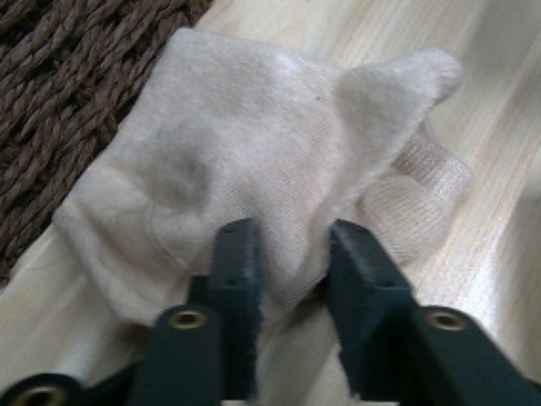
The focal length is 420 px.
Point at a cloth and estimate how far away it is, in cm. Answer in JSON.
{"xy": [284, 140], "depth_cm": 9.6}
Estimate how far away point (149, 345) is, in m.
0.06
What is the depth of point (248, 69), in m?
0.10
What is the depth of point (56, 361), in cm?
11.0
